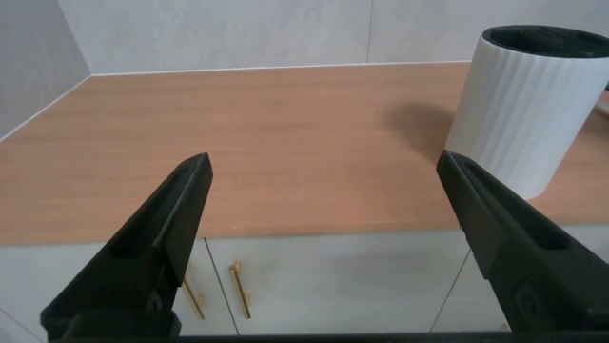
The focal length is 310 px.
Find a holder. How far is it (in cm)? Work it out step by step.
Position in the image: (523, 105)
Opposite edges: (471, 62), (581, 127)
Apparent span = sqrt((581 - 471)^2 + (127 - 62)^2) = 128 px
Physical span ≈ 15.2 cm
Distance = focal length * physical span / apparent span = 310 * 15.2 / 128 = 36.8 cm
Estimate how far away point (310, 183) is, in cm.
47.2
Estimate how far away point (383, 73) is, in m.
0.84
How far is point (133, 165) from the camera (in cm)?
51.6
